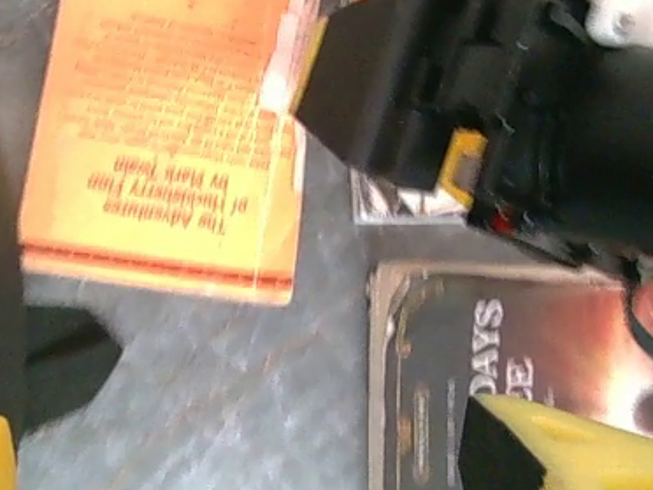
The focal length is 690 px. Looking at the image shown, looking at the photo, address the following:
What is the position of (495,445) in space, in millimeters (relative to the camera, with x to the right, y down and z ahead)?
(19, 23, 87)

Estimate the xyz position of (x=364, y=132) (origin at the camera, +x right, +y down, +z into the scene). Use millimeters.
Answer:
(10, -32, 198)

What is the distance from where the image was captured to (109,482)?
26.5 centimetres

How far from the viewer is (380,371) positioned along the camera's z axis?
0.31 metres

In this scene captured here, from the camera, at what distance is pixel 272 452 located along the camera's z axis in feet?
0.96

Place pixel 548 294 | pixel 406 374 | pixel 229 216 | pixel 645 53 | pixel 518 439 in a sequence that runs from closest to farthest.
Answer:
pixel 518 439
pixel 645 53
pixel 229 216
pixel 406 374
pixel 548 294

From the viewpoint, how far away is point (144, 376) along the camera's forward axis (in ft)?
0.89

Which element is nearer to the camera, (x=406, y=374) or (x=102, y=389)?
(x=102, y=389)

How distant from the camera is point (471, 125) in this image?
190mm

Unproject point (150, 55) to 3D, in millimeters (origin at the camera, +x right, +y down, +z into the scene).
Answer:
(-68, -73, 256)

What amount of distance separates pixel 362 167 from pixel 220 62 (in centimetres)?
9.9

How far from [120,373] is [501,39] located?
0.608 feet

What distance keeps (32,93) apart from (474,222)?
0.17m

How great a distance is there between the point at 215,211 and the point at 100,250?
45 millimetres

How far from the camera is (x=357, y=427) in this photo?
311 millimetres

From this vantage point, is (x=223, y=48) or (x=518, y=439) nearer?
(x=518, y=439)

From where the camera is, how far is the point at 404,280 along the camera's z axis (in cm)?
29.9

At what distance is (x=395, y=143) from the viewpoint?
0.647 feet

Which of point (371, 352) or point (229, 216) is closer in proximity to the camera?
point (229, 216)

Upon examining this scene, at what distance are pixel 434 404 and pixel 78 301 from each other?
0.16 metres

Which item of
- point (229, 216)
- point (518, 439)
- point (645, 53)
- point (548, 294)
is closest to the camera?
point (518, 439)

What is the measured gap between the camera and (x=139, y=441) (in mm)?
271

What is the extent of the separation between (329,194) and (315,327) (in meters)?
0.06
